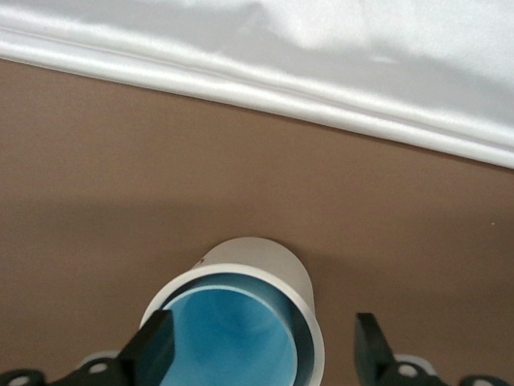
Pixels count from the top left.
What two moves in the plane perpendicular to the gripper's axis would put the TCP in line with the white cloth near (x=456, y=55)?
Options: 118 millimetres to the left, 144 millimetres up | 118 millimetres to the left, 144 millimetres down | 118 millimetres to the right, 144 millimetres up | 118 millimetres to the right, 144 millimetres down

118 millimetres to the right, 144 millimetres up

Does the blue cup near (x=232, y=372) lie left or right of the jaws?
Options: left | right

left

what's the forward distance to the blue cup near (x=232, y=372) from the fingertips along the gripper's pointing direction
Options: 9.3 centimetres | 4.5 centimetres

4.5 centimetres

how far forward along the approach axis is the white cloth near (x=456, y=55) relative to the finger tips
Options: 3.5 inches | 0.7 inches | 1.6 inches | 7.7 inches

3.5 inches

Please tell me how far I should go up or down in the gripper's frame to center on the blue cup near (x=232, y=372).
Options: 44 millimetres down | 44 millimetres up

44 millimetres down

